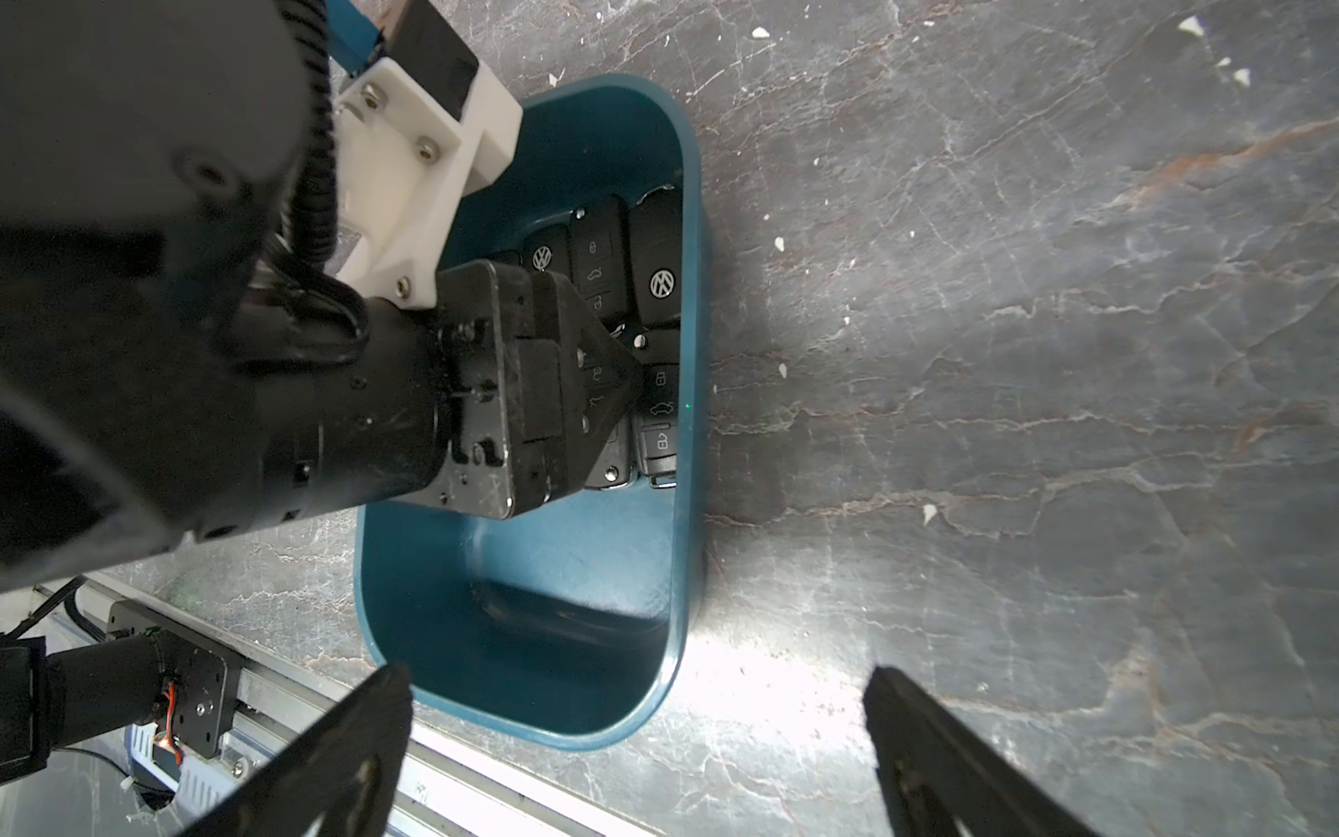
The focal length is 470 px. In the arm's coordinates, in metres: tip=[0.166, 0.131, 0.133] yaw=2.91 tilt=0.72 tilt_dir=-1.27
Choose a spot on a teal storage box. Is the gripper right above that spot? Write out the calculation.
Teal storage box: at (532, 614)
Going straight down, the gripper lands at: (761, 580)
Error right in the image ~ -0.119 m
Error up in the image ~ -0.025 m
Image right, in the arm's axes = (cos(yaw), sin(yaw)) = (cos(2.91), sin(2.91)) = (-0.973, 0.230)
Image up, in the arm's axes = (-sin(yaw), cos(yaw)) = (-0.230, -0.973)
Move = error right * image right + error up * image up = -0.119 * (-0.973, 0.230) + (-0.025) * (-0.230, -0.973) = (0.122, -0.003) m
Goal = tip + move = (0.166, 0.131) + (0.122, -0.003) = (0.288, 0.128) m
Distance to move = sqrt(0.122**2 + (-0.003)**2) = 0.122 m
Lined up (within 0.02 m)? 0.122 >= 0.02, so no
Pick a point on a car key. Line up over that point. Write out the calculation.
Car key: at (657, 213)
Going straight down, the gripper lands at: (761, 580)
Error right in the image ~ -0.041 m
Error up in the image ~ 0.161 m
Image right, in the arm's axes = (cos(yaw), sin(yaw)) = (cos(2.91), sin(2.91)) = (-0.973, 0.230)
Image up, in the arm's axes = (-sin(yaw), cos(yaw)) = (-0.230, -0.973)
Move = error right * image right + error up * image up = -0.041 * (-0.973, 0.230) + 0.161 * (-0.230, -0.973) = (0.003, -0.166) m
Goal = tip + move = (0.166, 0.131) + (0.003, -0.166) = (0.169, -0.035) m
Distance to move = sqrt(0.003**2 + (-0.166)**2) = 0.166 m
Lined up to begin with (within 0.02 m)? 0.166 >= 0.02, so no
